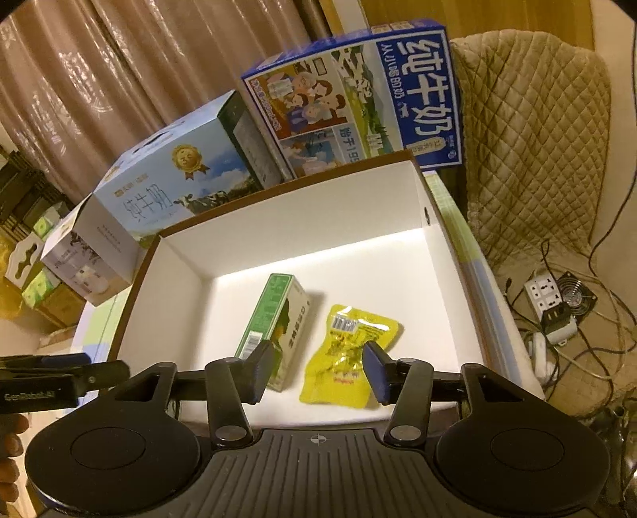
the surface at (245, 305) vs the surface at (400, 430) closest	The surface at (400, 430)
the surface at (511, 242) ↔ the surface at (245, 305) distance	22 inches
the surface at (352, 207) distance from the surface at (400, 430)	12 inches
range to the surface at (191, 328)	15 inches
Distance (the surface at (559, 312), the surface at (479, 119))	15 inches
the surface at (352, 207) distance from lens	13 inches
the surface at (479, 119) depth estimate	15 inches
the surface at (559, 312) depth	16 inches
